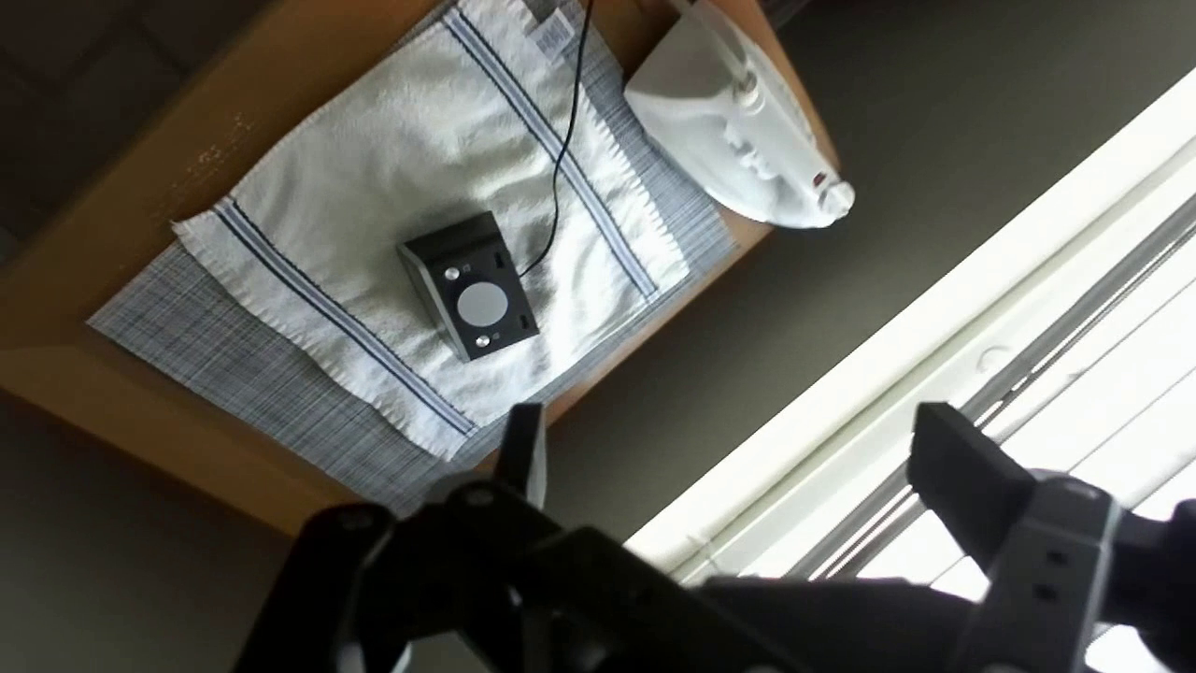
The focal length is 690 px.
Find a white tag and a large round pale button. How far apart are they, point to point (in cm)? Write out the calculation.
White tag: pixel (549, 34), depth ≈ 52.6 cm
Large round pale button: pixel (483, 297), depth ≈ 53.7 cm
Offset across the image ≈ 20.9 cm
Depth offset = 53.7 - 52.6 = 1.1 cm
Distance = √(offset across the image² + depth offset²) = √(20.9² + 1.1²) = 20.9 cm
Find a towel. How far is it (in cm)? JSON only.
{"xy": [430, 148], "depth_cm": 53.6}
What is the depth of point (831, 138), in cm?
81.9
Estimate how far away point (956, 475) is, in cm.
13.9
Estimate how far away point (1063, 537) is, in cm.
9.7
